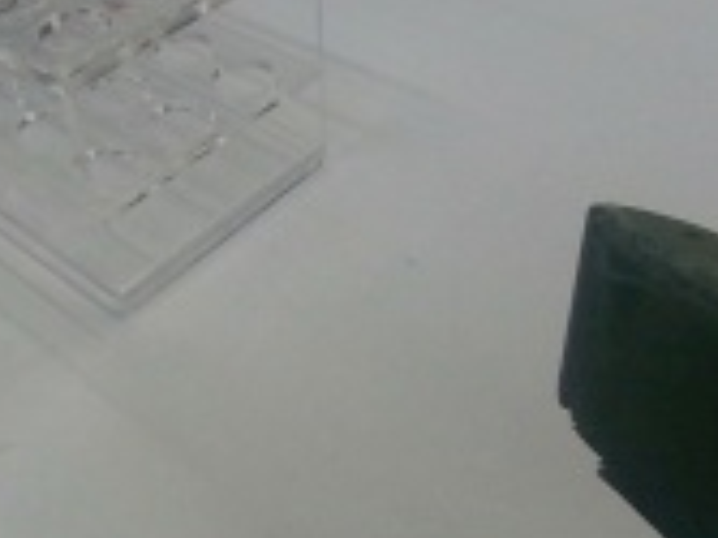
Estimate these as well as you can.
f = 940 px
| the surface at 384,83 distance from lens | 30.5 cm |
| the surface at 707,436 depth estimate | 8.9 cm |
| sensor-to-surface at 101,398 distance | 21.5 cm |
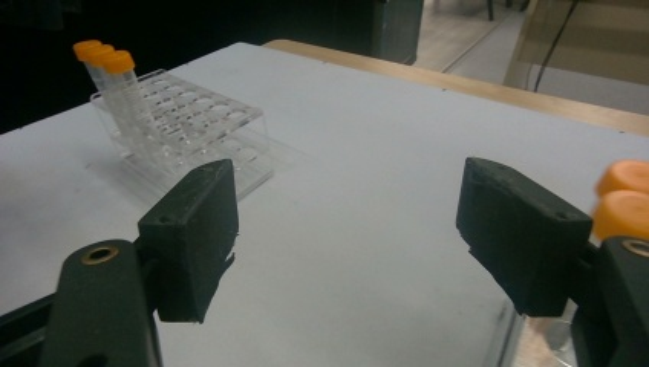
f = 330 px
| the surface at 335,234 distance from lens | 26.9 cm |
| the surface at 459,48 depth estimate | 252.6 cm |
| sensor-to-surface at 587,90 distance | 183.3 cm |
